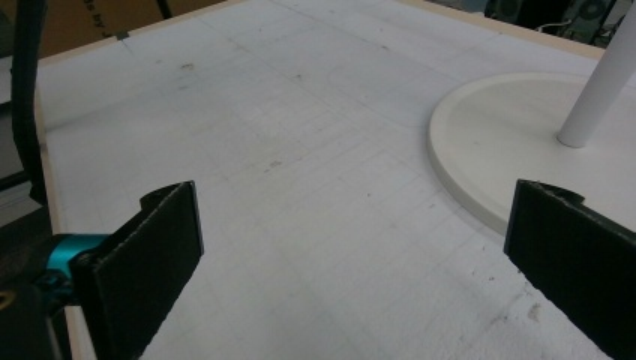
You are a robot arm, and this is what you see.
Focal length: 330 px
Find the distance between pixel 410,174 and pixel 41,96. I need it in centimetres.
45.2 centimetres or so.

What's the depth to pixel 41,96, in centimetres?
Maybe 40.2 centimetres.

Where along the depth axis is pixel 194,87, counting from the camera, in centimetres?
Around 37.8 centimetres.

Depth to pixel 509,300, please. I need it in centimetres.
Close to 17.7 centimetres.

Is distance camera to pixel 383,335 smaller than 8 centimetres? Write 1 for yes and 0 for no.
0

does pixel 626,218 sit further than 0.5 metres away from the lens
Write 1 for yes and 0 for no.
0

